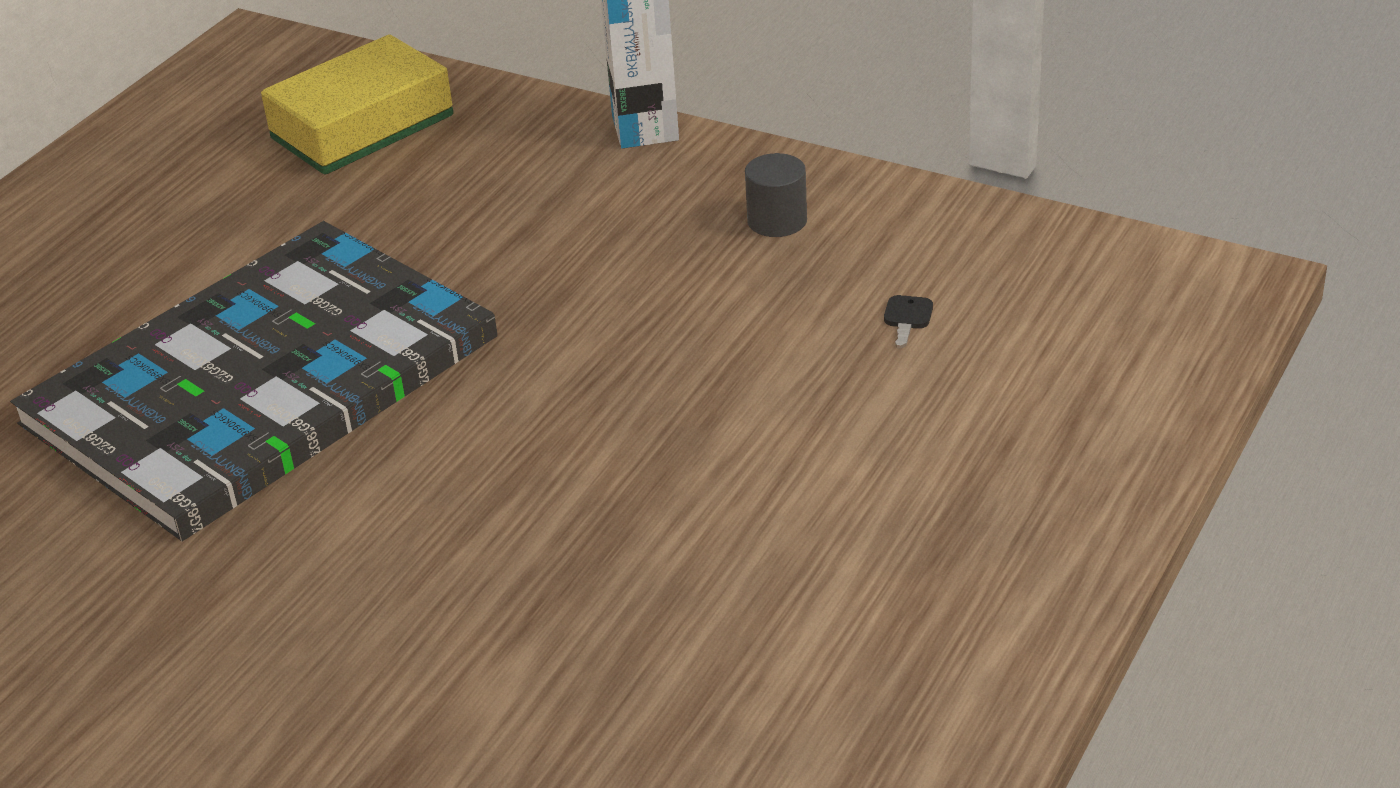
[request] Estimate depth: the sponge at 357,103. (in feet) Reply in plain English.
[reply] The sponge at 357,103 sits about 4.8 ft away.
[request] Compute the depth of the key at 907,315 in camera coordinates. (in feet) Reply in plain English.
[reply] The key at 907,315 sits about 4.2 ft away.
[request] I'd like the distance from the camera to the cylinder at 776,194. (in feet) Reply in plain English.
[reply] About 4.4 ft from the camera.
